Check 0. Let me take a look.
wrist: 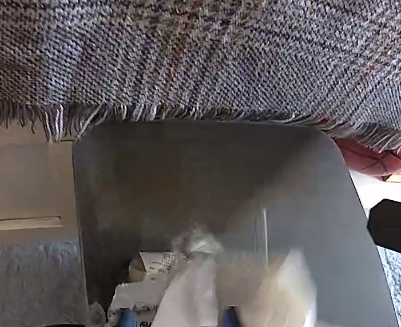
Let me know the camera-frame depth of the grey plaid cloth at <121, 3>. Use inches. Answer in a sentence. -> The depth of the grey plaid cloth at <121, 3> is 5.6 inches.
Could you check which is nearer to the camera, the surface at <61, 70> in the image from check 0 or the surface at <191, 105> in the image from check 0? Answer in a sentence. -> Comparing how far the surface at <61, 70> in the image from check 0 and the surface at <191, 105> in the image from check 0 are from the camera, the nearer is the surface at <61, 70> in the image from check 0.
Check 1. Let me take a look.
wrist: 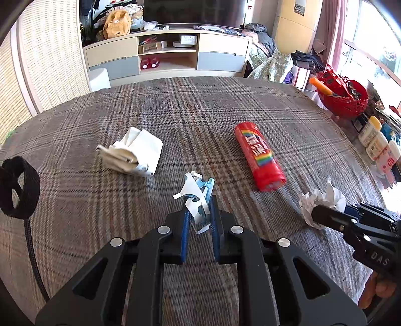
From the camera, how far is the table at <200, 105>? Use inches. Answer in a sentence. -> The distance from the camera to the table at <200, 105> is 9.9 inches.
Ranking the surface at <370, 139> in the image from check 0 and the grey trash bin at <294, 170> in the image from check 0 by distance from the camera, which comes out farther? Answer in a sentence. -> When the surface at <370, 139> in the image from check 0 and the grey trash bin at <294, 170> in the image from check 0 are compared by camera distance, the farther is the surface at <370, 139> in the image from check 0.
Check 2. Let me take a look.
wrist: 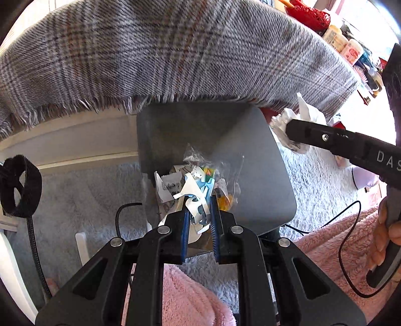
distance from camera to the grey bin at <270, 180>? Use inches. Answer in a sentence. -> Looking through the camera, the grey bin at <270, 180> is about 7.3 inches away.
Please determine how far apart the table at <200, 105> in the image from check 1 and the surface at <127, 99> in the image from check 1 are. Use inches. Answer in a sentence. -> From the table at <200, 105> in the image from check 1 to the surface at <127, 99> in the image from check 1 it is 5.6 inches.
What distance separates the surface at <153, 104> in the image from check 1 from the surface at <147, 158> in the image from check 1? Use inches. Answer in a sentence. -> The vector from the surface at <153, 104> in the image from check 1 to the surface at <147, 158> in the image from check 1 has a length of 5.7 inches.
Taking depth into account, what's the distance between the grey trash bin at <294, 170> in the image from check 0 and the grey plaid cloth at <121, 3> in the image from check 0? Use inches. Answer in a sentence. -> From the grey trash bin at <294, 170> in the image from check 0 to the grey plaid cloth at <121, 3> in the image from check 0 it is 5.9 inches.
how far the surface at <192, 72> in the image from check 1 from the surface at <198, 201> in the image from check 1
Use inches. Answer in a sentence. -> The direct distance between the surface at <192, 72> in the image from check 1 and the surface at <198, 201> in the image from check 1 works out to 53.9 inches.
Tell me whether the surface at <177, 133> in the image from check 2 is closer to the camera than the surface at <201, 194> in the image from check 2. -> No.
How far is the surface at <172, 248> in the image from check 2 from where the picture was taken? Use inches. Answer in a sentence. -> The surface at <172, 248> in the image from check 2 has a depth from the camera of 2.7 inches.
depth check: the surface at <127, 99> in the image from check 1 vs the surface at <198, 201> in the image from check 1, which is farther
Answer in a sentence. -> As for the surface at <127, 99> in the image from check 1 and the surface at <198, 201> in the image from check 1, the farther away is the surface at <127, 99> in the image from check 1.
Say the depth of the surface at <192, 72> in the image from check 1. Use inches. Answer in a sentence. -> Relative to the camera, the surface at <192, 72> in the image from check 1 sits at a depth of 47.4 inches.
